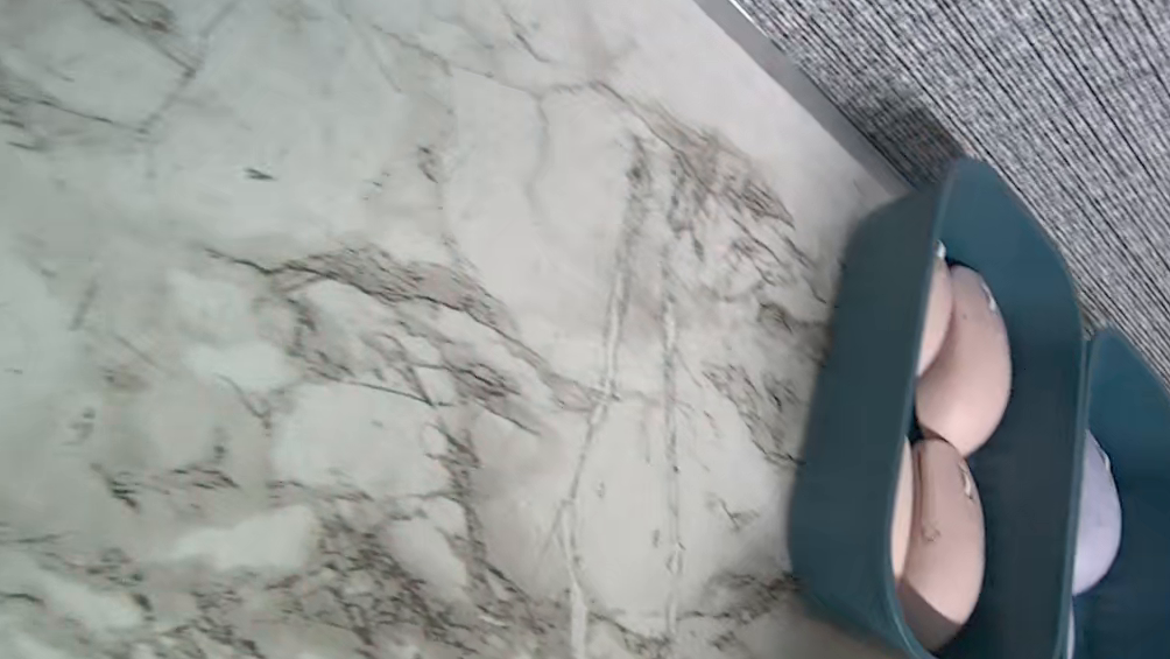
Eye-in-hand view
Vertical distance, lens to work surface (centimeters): 25.3
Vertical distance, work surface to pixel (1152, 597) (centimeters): 5.2
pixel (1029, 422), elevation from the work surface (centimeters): 4.2
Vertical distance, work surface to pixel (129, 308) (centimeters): 0.0
